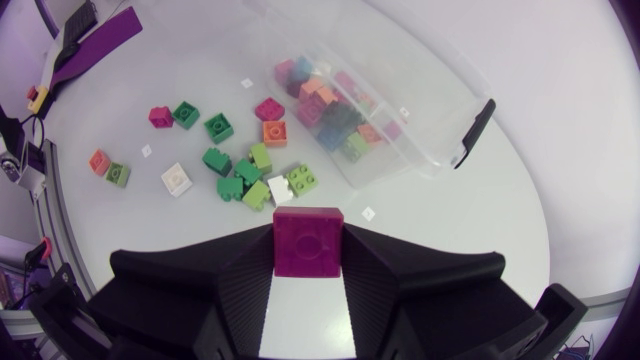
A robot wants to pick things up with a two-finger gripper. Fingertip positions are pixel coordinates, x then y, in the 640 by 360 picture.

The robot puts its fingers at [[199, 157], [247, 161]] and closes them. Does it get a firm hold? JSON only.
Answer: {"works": false, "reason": "misses"}

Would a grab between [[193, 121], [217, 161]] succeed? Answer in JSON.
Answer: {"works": false, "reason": "slips"}

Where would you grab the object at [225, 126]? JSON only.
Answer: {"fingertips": [[204, 141], [235, 122]]}

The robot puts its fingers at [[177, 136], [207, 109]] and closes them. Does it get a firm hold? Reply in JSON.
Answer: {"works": true}

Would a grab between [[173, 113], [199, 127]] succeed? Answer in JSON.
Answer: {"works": false, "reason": "blocked"}

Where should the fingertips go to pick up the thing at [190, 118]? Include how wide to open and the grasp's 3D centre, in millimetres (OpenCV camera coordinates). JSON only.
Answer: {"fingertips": [[177, 142], [200, 97]], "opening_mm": 84, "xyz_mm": [-187, -77, 309]}

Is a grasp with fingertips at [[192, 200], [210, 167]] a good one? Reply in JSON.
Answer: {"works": false, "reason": "slips"}

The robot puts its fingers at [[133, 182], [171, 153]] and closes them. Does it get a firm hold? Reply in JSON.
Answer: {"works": false, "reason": "misses"}

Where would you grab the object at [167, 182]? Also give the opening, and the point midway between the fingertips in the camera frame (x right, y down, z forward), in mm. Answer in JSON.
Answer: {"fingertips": [[165, 193], [193, 169]], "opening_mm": 54, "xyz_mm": [-180, 18, 275]}

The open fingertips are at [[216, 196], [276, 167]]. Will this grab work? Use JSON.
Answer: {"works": true}

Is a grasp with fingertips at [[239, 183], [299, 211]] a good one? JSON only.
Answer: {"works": false, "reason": "finger_hits_object"}

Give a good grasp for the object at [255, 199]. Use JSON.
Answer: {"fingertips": [[215, 189], [277, 173]]}

